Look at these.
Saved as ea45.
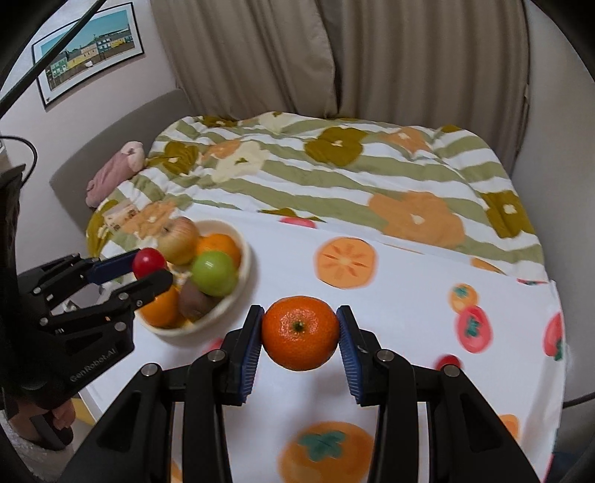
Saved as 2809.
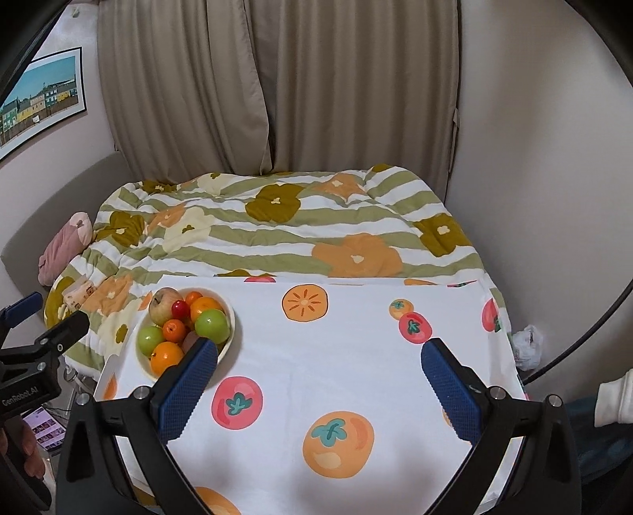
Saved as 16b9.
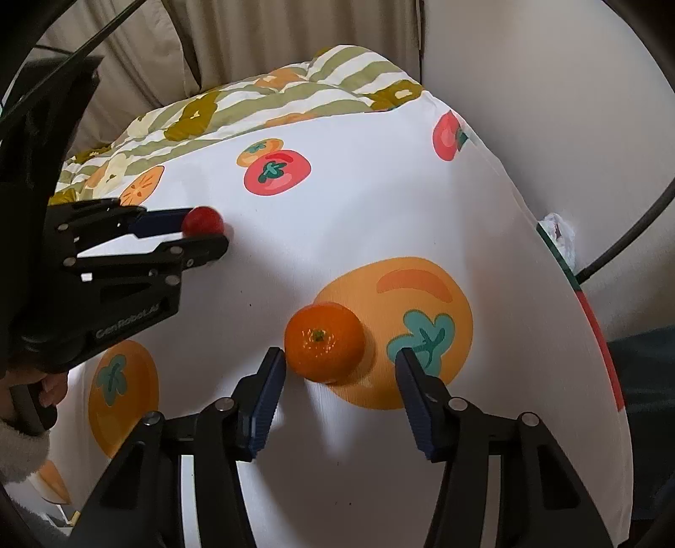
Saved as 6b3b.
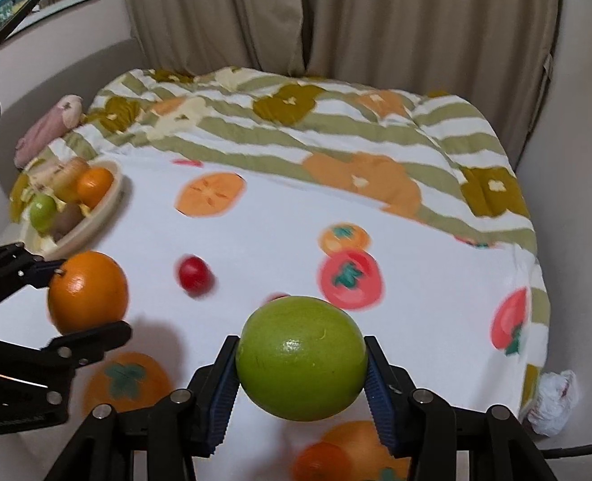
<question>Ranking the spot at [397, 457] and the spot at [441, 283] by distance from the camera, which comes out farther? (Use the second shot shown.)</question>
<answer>the spot at [441, 283]</answer>
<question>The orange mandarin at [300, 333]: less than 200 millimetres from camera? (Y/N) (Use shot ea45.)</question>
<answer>Y</answer>
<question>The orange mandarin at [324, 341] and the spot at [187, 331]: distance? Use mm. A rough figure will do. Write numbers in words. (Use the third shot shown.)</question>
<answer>ninety-nine millimetres</answer>
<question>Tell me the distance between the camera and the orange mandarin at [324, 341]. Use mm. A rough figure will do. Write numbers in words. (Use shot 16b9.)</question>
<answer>one hundred four millimetres</answer>
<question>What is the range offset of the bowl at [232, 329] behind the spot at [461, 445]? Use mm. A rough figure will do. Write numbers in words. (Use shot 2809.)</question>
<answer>one hundred twenty-seven millimetres</answer>
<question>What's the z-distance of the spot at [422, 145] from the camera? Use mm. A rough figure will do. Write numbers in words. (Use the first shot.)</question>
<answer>eight hundred six millimetres</answer>
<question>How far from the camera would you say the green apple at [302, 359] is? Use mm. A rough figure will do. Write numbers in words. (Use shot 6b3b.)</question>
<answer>eighty-six millimetres</answer>
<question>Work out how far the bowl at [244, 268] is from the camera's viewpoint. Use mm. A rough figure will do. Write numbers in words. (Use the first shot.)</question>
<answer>two hundred seventy-three millimetres</answer>
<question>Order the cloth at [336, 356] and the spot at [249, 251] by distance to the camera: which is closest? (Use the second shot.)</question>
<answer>the cloth at [336, 356]</answer>
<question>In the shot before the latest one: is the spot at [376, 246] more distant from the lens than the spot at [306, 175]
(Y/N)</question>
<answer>N</answer>
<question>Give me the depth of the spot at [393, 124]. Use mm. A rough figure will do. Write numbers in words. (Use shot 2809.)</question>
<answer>one thousand one hundred six millimetres</answer>
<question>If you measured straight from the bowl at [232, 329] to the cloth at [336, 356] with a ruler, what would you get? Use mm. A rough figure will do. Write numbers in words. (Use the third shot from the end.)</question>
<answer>one hundred sixty-five millimetres</answer>
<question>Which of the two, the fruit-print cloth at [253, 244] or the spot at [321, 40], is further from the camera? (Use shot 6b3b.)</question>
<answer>the spot at [321, 40]</answer>
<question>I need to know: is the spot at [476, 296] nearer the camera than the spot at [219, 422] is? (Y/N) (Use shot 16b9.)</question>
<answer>N</answer>
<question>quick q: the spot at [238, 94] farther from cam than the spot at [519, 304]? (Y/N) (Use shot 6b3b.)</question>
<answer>Y</answer>
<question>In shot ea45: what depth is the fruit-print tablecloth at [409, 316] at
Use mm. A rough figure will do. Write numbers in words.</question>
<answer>two hundred thirty-six millimetres</answer>
